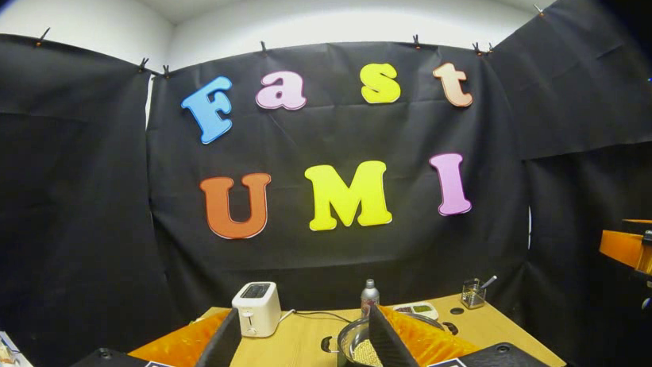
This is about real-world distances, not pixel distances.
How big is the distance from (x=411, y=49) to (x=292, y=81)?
642mm

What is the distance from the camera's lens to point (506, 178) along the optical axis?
0.96 meters

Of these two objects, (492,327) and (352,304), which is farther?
(352,304)

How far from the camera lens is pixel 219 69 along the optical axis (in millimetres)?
1084

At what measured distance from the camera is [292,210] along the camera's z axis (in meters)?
0.98

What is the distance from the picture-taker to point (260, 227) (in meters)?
0.98

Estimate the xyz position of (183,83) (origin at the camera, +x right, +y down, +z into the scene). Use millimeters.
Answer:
(-715, -604, 1072)

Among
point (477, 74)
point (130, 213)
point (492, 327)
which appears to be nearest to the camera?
point (492, 327)

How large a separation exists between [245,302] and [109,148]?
88.1cm

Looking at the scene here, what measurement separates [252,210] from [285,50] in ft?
2.92

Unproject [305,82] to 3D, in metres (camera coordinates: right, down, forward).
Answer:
(-0.085, -0.520, 1.062)

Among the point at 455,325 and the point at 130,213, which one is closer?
the point at 455,325

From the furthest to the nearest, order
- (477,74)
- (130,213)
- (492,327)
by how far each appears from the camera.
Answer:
1. (477,74)
2. (130,213)
3. (492,327)

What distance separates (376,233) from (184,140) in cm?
96.0

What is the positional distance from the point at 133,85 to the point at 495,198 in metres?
1.81

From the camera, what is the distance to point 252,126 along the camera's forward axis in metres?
1.04

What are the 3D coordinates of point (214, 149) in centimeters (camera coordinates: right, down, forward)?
(-48.2, -17.4, 102.0)

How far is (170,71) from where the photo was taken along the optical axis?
119.6cm

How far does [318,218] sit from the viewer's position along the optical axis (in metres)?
0.98

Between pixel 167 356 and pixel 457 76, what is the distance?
1.40 m

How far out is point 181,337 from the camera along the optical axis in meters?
0.09

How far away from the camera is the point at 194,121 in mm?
1037
